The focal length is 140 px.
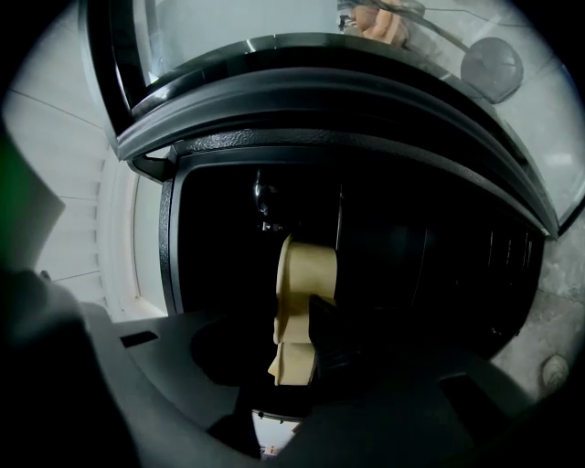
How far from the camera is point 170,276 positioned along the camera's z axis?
10.8 cm

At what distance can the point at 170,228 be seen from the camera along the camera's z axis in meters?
0.105

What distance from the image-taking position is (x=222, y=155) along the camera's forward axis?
0.092m

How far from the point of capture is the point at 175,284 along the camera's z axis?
10.8cm

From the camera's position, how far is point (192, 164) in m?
0.098
